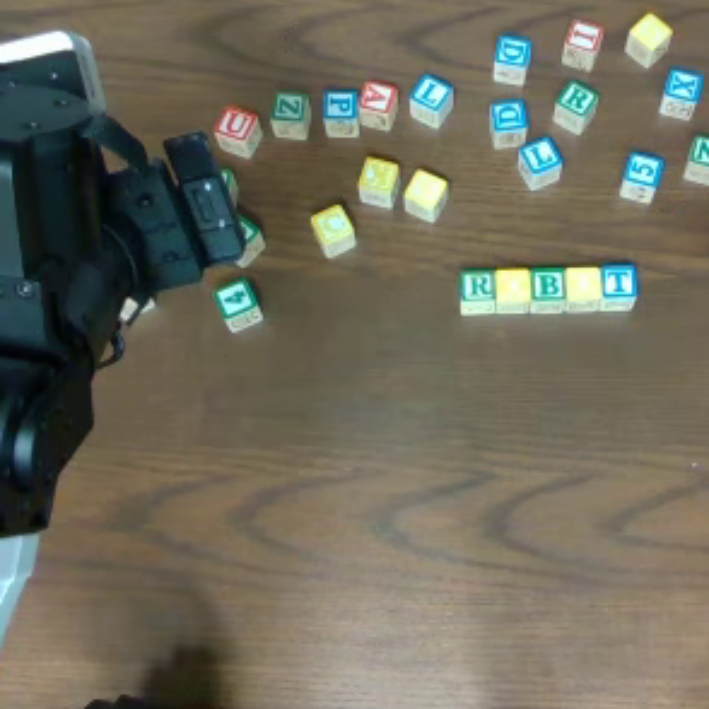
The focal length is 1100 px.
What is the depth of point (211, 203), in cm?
55.7
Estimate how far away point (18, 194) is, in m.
0.400
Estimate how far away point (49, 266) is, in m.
0.433
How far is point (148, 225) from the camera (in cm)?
54.0
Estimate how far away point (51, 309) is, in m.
0.426
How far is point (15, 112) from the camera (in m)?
0.422
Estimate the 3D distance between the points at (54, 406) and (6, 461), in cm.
2.9
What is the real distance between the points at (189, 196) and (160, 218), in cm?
2.3
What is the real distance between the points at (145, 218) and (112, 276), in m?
0.053
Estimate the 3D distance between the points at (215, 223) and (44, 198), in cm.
14.8
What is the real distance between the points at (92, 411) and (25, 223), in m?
0.082
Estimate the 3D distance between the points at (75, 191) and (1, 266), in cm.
4.1
